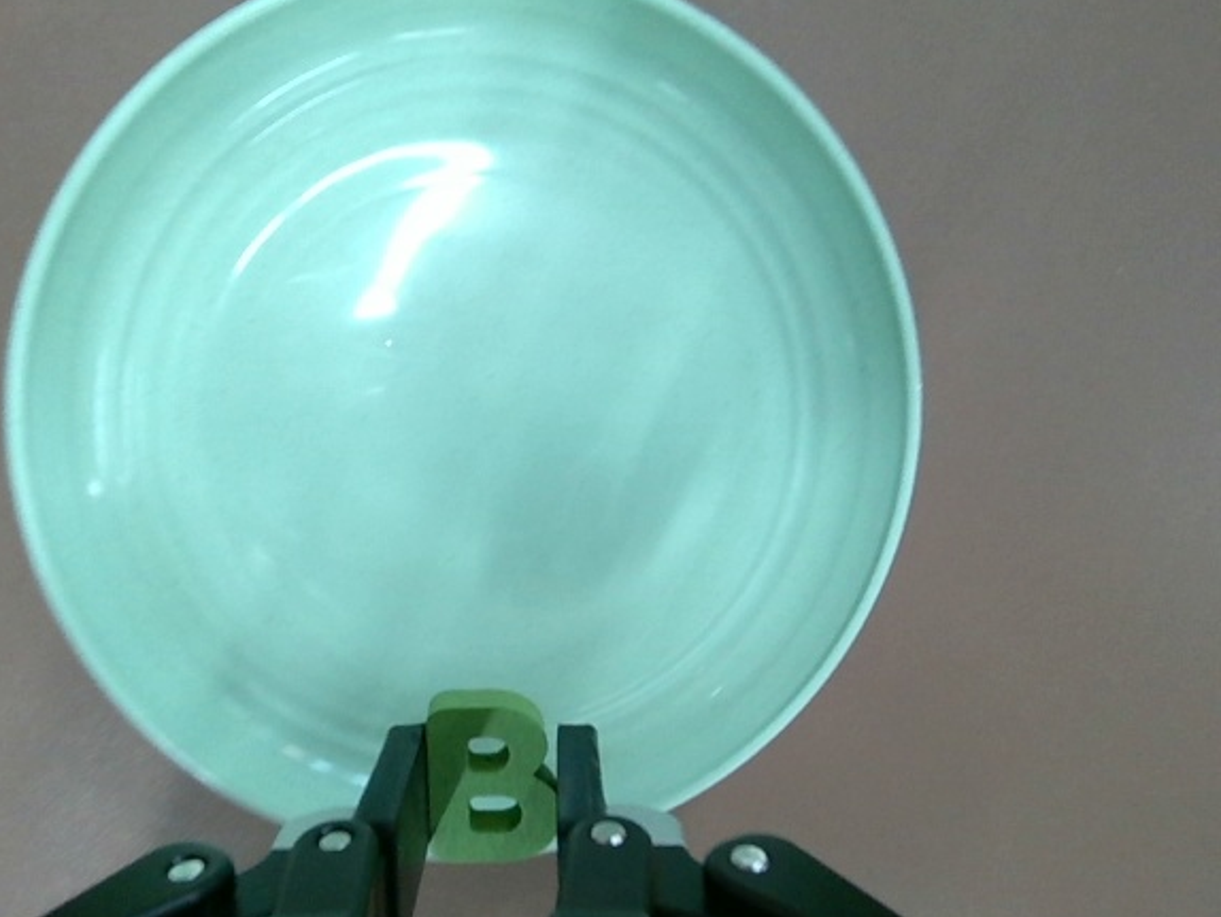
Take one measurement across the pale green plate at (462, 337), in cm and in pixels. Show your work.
Real size ≈ 19.5 cm
Edge pixels: (6, 396), (918, 370)
Size in pixels = √((918 − 6)² + (396 − 370)²) = 912 px
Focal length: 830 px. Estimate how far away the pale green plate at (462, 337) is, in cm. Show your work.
Depth = focal length × real size ÷ size in pixels = 830 × 19.5 ÷ 912 = 17.7 cm
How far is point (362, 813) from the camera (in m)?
0.12
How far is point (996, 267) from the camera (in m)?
0.22
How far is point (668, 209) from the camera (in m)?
0.20
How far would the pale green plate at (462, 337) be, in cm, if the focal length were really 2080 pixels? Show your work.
Depth = focal length × real size ÷ size in pixels = 2080 × 19.5 ÷ 912 = 44.5 cm
